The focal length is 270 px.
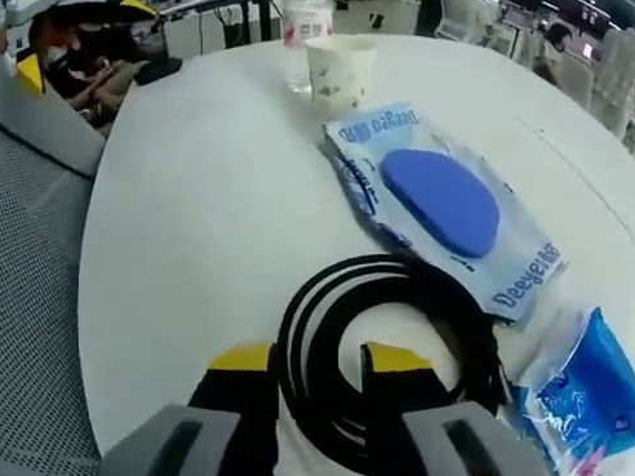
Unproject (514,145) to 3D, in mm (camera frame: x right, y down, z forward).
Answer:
(244, -113, 259)

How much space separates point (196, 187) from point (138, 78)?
393 mm

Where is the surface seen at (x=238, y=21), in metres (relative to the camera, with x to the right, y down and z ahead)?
(-0.518, -1.387, 1.285)

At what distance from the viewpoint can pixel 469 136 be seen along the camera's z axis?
0.858 feet

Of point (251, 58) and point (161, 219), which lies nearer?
point (161, 219)

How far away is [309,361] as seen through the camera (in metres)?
0.123

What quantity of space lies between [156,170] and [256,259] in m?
0.148

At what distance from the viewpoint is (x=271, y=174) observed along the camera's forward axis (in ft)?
0.700

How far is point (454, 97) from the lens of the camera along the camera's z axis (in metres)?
0.328

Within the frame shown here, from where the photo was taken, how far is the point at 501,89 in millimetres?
386

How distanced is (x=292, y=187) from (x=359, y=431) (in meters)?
0.168

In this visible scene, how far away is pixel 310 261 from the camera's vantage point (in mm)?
165

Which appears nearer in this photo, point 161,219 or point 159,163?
point 161,219

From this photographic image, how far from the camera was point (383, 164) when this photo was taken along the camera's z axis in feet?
0.679

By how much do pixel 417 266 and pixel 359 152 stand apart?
0.110 metres

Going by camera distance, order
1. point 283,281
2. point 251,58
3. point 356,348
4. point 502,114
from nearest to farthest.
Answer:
point 356,348
point 283,281
point 502,114
point 251,58

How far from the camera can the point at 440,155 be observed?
211 mm

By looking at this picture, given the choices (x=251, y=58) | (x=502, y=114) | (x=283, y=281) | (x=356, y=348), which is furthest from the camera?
(x=251, y=58)

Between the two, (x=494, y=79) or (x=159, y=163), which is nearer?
(x=159, y=163)

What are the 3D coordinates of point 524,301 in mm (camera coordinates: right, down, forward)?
(119, 38, 120)

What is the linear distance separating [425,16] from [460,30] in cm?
89.2

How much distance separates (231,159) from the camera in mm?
227

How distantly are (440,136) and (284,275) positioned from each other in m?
0.195
